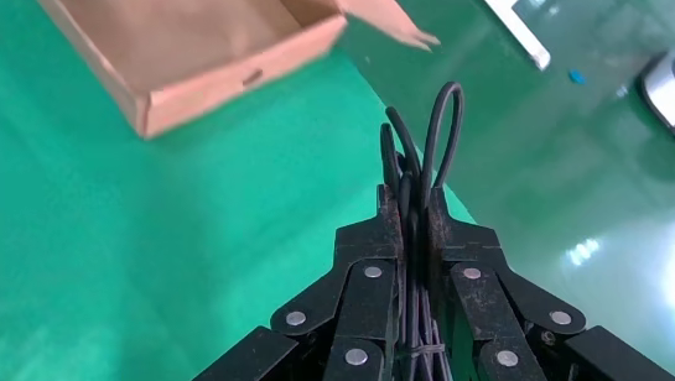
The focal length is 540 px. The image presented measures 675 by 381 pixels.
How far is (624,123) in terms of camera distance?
2.153 feet

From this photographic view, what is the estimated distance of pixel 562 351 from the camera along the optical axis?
0.305 feet

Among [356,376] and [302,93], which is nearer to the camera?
[356,376]

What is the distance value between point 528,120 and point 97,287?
17.81 inches

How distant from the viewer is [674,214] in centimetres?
62.0

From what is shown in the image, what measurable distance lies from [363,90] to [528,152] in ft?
0.655

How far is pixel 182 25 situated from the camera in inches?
16.90

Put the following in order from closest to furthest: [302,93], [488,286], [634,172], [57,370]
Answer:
1. [488,286]
2. [57,370]
3. [302,93]
4. [634,172]

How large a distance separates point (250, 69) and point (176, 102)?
0.206 ft

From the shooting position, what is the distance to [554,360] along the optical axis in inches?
3.75

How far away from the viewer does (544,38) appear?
665 millimetres

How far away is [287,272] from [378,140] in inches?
5.81

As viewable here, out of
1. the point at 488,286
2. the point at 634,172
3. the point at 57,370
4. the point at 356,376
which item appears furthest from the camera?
the point at 634,172

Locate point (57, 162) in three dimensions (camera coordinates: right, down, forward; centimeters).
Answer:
(-17.7, -1.8, 35.4)

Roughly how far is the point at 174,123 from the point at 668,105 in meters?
0.626

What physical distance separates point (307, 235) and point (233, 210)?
5.6 centimetres

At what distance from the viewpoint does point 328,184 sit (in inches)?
16.74

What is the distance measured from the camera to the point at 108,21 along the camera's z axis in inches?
15.96

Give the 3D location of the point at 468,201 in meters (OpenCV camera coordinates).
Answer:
(0.122, 0.010, 0.493)

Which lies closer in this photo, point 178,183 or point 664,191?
point 178,183

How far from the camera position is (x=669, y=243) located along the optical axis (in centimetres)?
59.3

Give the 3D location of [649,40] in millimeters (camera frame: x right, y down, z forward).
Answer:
(470, -227, 780)

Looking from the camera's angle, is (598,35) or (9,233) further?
(598,35)
